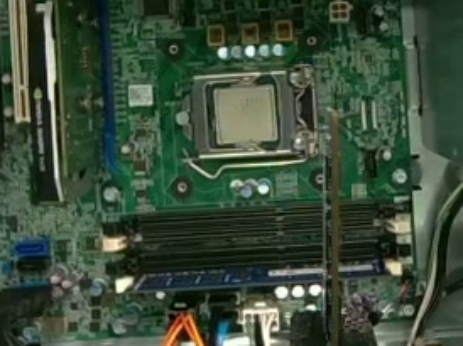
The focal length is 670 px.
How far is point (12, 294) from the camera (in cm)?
34.0
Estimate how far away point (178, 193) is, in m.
0.362
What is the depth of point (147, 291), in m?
0.342
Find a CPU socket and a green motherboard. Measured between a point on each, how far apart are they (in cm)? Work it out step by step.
CPU socket: at (250, 115), depth ≈ 35.8 cm
Green motherboard: at (157, 73), depth ≈ 36.4 cm
Gap across the image ≈ 5.5 cm
Depth gap = 36.4 − 35.8 = 0.6 cm
Straight-line distance = √(gap across the image² + depth gap²) = √(5.5² + 0.6²) = 5.5 cm
